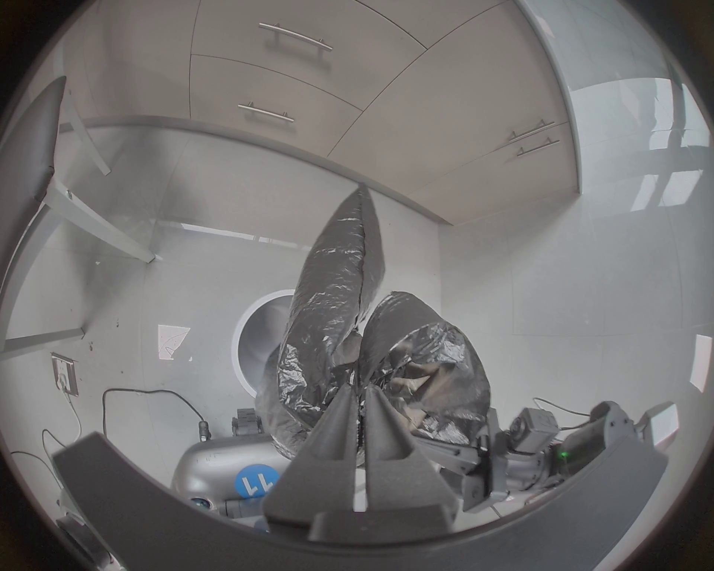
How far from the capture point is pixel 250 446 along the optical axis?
0.950ft

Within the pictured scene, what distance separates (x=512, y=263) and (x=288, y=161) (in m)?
1.032

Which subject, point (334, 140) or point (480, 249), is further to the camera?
point (480, 249)

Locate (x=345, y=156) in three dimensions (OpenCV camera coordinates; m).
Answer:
(-0.038, -0.431, 0.569)

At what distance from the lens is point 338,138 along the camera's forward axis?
0.487 m

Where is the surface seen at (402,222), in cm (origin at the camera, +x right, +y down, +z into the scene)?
(22.6, -31.3, 91.8)

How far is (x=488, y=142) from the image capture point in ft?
1.370

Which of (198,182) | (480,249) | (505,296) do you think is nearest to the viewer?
(198,182)

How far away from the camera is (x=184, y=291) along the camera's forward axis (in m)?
0.419

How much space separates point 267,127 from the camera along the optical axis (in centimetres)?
42.8

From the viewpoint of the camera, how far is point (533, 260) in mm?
647

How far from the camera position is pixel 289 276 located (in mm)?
597

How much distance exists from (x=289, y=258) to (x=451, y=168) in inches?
25.15

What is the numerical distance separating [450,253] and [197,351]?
1.196m

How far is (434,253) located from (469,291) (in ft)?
0.958

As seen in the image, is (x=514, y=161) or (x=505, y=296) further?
(x=505, y=296)

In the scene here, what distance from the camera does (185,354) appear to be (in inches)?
15.79

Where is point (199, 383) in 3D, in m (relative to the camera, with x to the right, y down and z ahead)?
(-0.443, 0.274, 0.409)

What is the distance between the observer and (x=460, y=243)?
0.970 metres

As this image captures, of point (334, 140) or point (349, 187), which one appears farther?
point (349, 187)

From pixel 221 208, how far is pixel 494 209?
1.117m

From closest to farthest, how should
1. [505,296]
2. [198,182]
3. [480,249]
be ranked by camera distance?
[198,182], [505,296], [480,249]

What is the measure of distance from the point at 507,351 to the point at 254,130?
4.171 feet
